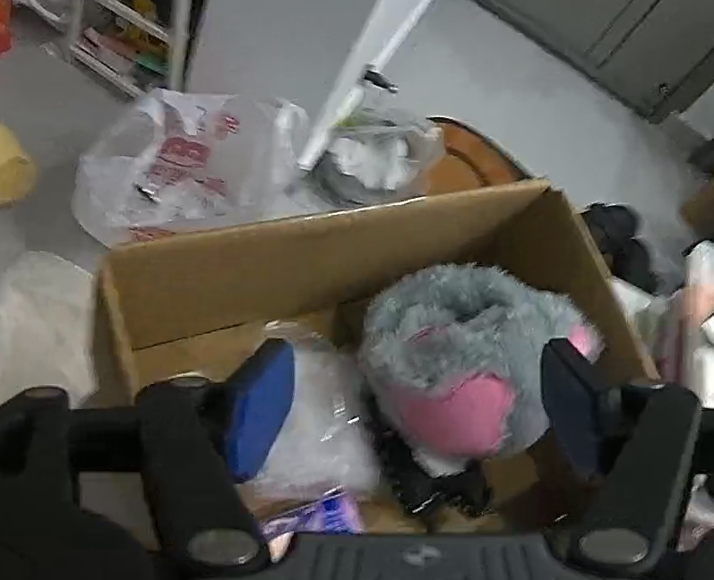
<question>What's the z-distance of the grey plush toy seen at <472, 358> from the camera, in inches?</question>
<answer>It's roughly 9.8 inches from the lens.</answer>
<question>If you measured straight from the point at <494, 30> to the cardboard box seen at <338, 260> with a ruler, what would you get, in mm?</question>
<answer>Around 1604 millimetres, point to point.</answer>
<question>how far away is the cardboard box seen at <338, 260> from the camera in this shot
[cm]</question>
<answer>Somewhere near 27.3 centimetres.</answer>
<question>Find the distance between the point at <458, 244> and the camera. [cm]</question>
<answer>Approximately 31.0 centimetres.</answer>
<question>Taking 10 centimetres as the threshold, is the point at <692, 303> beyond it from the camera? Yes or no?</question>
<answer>Yes.</answer>
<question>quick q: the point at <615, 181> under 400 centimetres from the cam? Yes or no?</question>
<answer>Yes.</answer>
